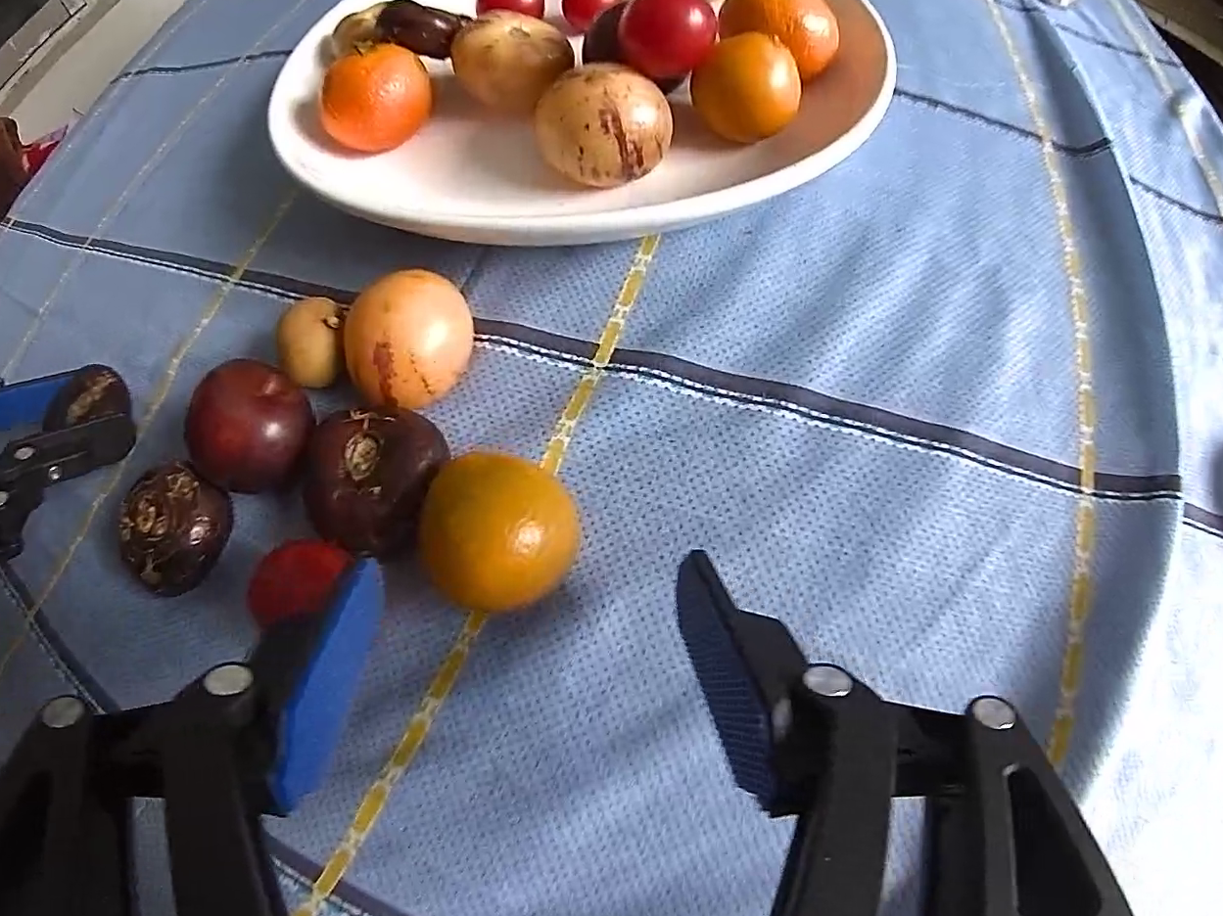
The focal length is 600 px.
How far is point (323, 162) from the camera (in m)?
0.206
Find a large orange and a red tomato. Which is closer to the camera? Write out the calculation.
Large orange: at (497, 522), depth ≈ 12.4 cm
Red tomato: at (666, 27), depth ≈ 15.3 cm
Comparison: 12.4 < 15.3
Closer: large orange
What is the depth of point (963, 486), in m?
0.132
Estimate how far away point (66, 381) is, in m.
0.195
